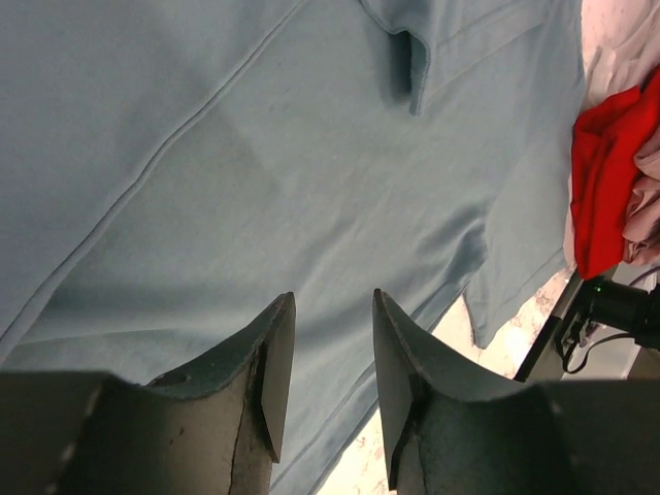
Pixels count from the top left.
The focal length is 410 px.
lateral gap from the jaws to the cloth @ (613, 129):
Right by 267mm
the cloth @ (613, 129) along-axis offset from the fingertips:
250mm
